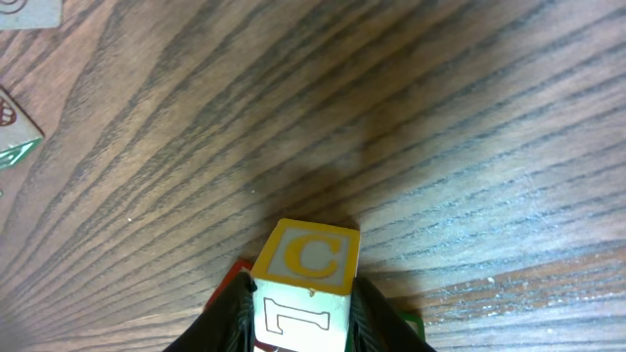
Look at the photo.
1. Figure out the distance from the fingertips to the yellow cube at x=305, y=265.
~0.8 cm
